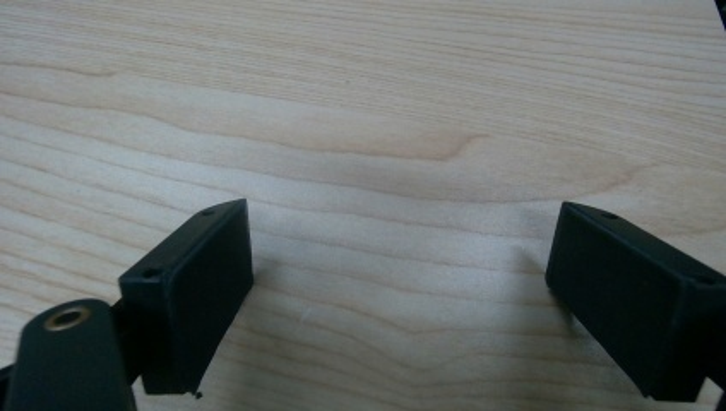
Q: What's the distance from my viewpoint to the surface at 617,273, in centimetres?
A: 6.9 centimetres
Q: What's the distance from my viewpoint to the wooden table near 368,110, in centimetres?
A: 12.7 centimetres
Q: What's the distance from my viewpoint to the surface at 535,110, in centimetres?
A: 12.6 centimetres
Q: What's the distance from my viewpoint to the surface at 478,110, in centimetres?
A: 12.6 centimetres
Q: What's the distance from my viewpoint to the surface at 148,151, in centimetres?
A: 12.0 centimetres
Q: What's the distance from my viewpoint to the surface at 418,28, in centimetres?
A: 14.6 centimetres
